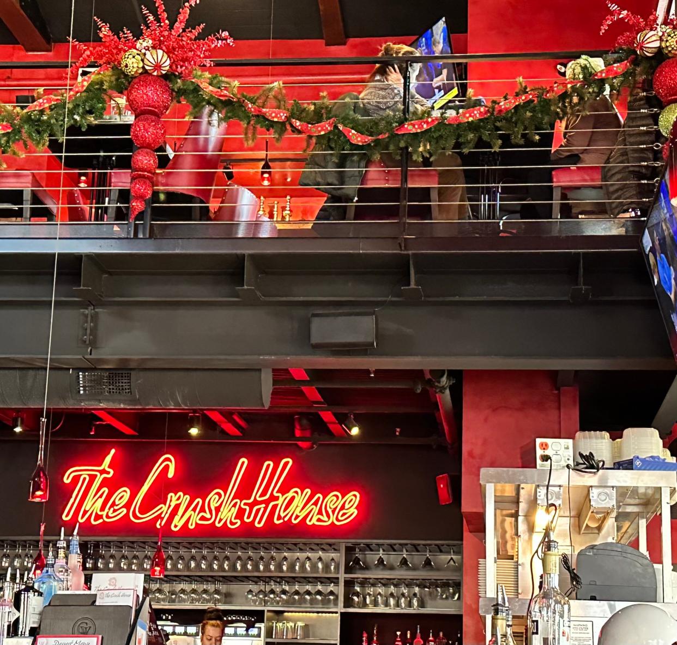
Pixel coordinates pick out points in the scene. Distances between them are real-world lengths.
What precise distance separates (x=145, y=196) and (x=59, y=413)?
6521mm

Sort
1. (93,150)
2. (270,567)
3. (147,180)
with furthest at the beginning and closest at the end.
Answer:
(270,567), (93,150), (147,180)

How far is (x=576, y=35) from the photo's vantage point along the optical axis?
8.58 m

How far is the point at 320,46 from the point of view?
9859 mm

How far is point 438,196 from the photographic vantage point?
650 centimetres

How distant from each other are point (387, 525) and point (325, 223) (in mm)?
5780

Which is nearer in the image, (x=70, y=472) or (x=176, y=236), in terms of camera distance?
(x=176, y=236)

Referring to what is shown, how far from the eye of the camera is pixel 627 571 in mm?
3746

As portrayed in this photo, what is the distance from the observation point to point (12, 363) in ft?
21.1

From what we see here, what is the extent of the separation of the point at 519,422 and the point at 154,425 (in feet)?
18.1

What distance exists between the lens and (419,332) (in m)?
6.21

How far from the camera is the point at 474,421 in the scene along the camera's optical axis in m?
7.47

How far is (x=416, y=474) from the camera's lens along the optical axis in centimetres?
1126

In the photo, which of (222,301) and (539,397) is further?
(539,397)

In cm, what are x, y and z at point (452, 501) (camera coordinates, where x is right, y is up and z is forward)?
(125, -197, 1098)

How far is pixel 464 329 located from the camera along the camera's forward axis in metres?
6.18

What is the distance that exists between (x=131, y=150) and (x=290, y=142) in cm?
294

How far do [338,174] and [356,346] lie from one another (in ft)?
3.51

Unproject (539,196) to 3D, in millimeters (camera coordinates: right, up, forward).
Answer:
(1386, 871, 6863)

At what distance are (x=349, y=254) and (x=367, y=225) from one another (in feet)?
0.87

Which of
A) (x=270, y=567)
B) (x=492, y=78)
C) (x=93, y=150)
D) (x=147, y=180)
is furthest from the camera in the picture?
(x=270, y=567)

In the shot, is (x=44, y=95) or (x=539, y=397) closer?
(x=44, y=95)

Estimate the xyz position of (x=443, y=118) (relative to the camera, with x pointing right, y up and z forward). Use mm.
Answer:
(615, 1190, 5801)
